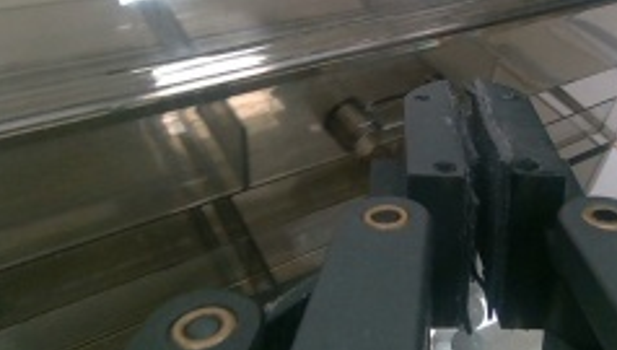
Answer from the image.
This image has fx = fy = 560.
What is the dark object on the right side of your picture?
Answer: A gripper with two jaws
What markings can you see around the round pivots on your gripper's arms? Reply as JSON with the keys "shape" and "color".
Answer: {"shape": "ring", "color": "gold"}
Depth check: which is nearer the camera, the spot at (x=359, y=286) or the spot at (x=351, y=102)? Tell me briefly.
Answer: The spot at (x=359, y=286) is nearer the lens.
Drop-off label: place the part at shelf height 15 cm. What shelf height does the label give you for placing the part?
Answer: 15 cm
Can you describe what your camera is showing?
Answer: A dark robot gripper with its jaws close together is in front of a shiny, brownish, see-through-looking structure with a small cylindrical knob on it.
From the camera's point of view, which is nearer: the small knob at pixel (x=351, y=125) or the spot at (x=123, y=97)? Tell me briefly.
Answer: The nearer one is the spot at (x=123, y=97).
